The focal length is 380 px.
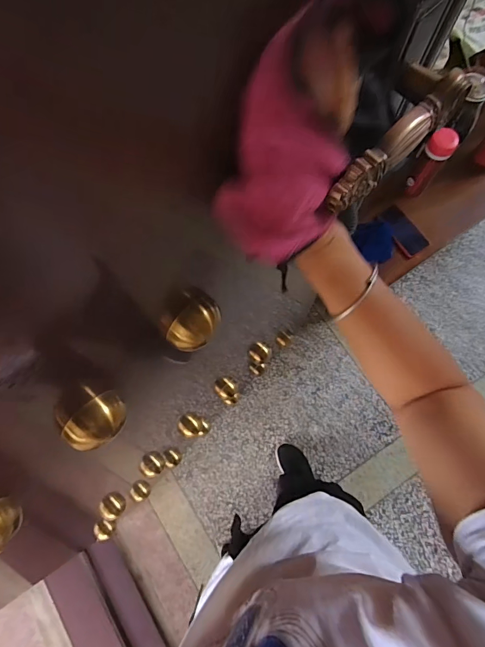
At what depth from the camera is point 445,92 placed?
0.968 feet

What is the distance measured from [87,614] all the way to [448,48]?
2267mm

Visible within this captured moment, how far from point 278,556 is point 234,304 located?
1.097 m

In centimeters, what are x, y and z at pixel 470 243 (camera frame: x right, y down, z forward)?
(98.7, -34.8, 165.0)

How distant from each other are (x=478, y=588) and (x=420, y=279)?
1573mm

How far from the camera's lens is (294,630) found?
0.235 m

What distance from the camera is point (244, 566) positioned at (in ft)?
1.429

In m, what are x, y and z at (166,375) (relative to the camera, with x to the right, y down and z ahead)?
(-0.301, 0.206, 1.511)

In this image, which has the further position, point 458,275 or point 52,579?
point 458,275

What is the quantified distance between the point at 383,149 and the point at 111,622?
5.167 feet

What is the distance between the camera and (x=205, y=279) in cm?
144.9

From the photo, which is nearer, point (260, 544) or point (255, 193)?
point (255, 193)

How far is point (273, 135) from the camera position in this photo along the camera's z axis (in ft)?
0.683

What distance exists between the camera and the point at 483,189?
116.7 cm

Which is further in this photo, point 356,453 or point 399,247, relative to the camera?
point 356,453

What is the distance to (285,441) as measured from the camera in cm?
142.3

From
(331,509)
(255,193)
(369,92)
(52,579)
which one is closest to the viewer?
(255,193)

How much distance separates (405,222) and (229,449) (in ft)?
3.237

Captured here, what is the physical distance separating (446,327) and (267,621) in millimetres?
1542

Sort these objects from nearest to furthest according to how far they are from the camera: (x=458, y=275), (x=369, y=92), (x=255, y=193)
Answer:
(x=255, y=193) → (x=369, y=92) → (x=458, y=275)

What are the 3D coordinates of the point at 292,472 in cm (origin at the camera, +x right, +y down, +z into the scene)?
(17.9, 53.2, 135.6)

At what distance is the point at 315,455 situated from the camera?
4.624 feet

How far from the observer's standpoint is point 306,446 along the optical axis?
141.8cm
